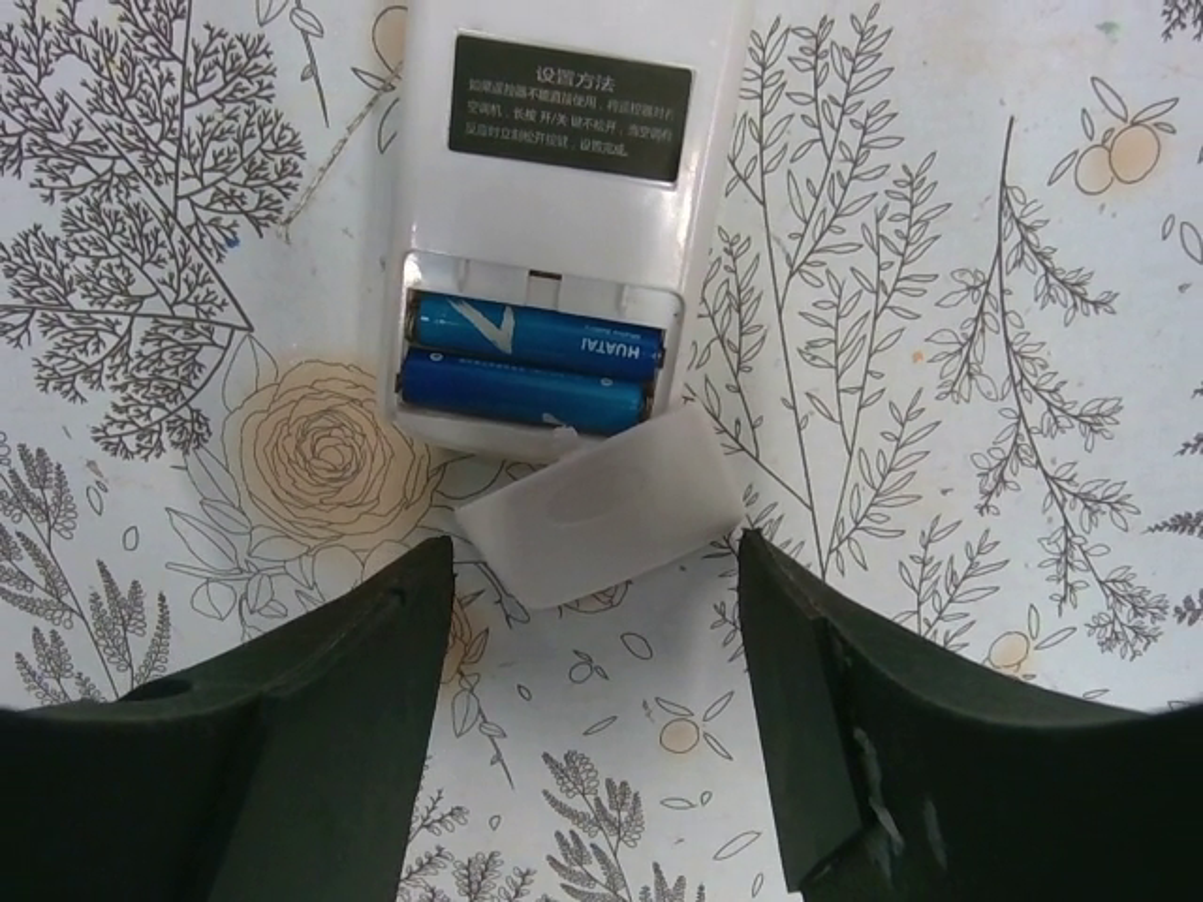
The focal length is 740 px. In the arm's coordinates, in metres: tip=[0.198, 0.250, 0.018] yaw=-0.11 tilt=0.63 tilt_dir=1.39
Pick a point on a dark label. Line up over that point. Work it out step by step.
Dark label: pixel (536, 104)
Spot straight below the gripper: (595, 553)
Offset right in the picture ≈ -0.009 m
Offset up in the picture ≈ 0.081 m
Picture right, in the arm's axes = (cos(yaw), sin(yaw)) = (cos(-0.11), sin(-0.11)) = (0.994, -0.110)
Picture up, in the arm's axes = (-sin(yaw), cos(yaw)) = (0.110, 0.994)
Move = offset right × picture right + offset up × picture up = -0.009 × (0.994, -0.110) + 0.081 × (0.110, 0.994) = (0.000, 0.082) m
New position = tip + move = (0.198, 0.250) + (0.000, 0.082) = (0.198, 0.332) m
Distance to move = √(0.000² + 0.082²) = 0.082 m
Lined up to begin with (within 0.02 m)? 0.082 ≥ 0.02, so no
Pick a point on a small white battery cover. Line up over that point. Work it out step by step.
Small white battery cover: pixel (632, 502)
Spot straight below the gripper: (595, 553)
Offset right in the picture ≈ 0.007 m
Offset up in the picture ≈ 0.013 m
Picture right, in the arm's axes = (cos(yaw), sin(yaw)) = (cos(-0.11), sin(-0.11)) = (0.994, -0.110)
Picture up, in the arm's axes = (-sin(yaw), cos(yaw)) = (0.110, 0.994)
Move = offset right × picture right + offset up × picture up = 0.007 × (0.994, -0.110) + 0.013 × (0.110, 0.994) = (0.008, 0.012) m
New position = tip + move = (0.198, 0.250) + (0.008, 0.012) = (0.206, 0.262) m
Distance to move = √(0.008² + 0.012²) = 0.014 m
Lined up to begin with (within 0.02 m)? 0.014 < 0.02, so yes
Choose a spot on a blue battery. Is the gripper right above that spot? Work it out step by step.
Blue battery: pixel (532, 337)
Spot straight below the gripper: (595, 553)
Offset right in the picture ≈ -0.011 m
Offset up in the picture ≈ 0.044 m
Picture right, in the arm's axes = (cos(yaw), sin(yaw)) = (cos(-0.11), sin(-0.11)) = (0.994, -0.110)
Picture up, in the arm's axes = (-sin(yaw), cos(yaw)) = (0.110, 0.994)
Move = offset right × picture right + offset up × picture up = -0.011 × (0.994, -0.110) + 0.044 × (0.110, 0.994) = (-0.006, 0.045) m
New position = tip + move = (0.198, 0.250) + (-0.006, 0.045) = (0.192, 0.295) m
Distance to move = √((-0.006)² + 0.045²) = 0.045 m
Lined up (within 0.02 m)? 0.045 ≥ 0.02, so no
